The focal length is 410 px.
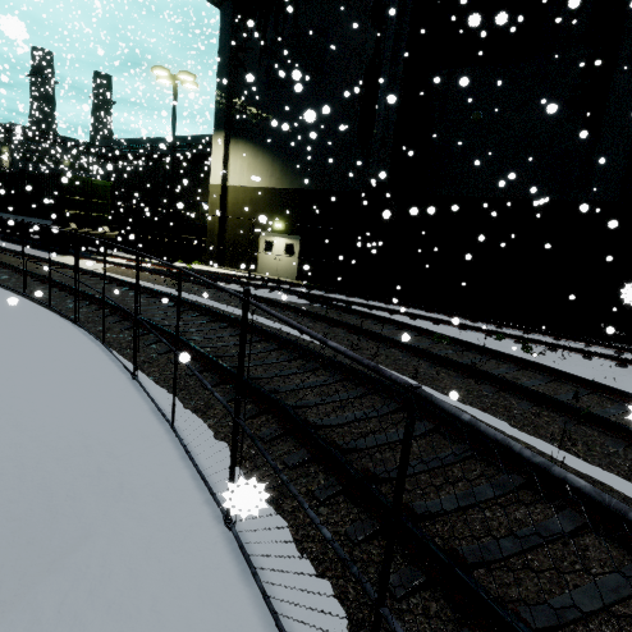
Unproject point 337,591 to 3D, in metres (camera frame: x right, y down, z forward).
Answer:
(0.17, 2.11, 3.13)

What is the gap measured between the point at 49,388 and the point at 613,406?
9803mm

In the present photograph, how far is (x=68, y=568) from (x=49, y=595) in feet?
0.77

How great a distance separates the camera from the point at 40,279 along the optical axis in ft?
44.8

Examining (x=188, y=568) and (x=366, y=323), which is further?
(x=366, y=323)

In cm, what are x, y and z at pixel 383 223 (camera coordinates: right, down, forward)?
(327, -450, 1972)

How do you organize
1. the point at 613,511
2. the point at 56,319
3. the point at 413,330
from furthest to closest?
the point at 413,330 > the point at 56,319 > the point at 613,511

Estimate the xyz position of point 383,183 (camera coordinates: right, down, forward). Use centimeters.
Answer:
(293, -574, 1764)

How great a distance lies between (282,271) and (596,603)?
21488 millimetres

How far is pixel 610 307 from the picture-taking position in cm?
1491

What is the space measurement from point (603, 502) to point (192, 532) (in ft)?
11.3

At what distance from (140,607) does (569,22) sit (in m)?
20.4

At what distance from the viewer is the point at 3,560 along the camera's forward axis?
342 centimetres

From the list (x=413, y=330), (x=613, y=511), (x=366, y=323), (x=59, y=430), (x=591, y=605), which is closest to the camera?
(x=613, y=511)

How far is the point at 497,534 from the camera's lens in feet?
12.6

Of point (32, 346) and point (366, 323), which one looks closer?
point (32, 346)

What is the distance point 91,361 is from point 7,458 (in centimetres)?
317

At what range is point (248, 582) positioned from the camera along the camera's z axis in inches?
124

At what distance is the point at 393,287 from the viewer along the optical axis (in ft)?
64.7

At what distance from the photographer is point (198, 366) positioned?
285 inches

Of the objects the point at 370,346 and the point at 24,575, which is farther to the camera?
the point at 370,346

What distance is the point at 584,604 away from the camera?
309cm

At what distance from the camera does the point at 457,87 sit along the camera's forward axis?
56.5 feet
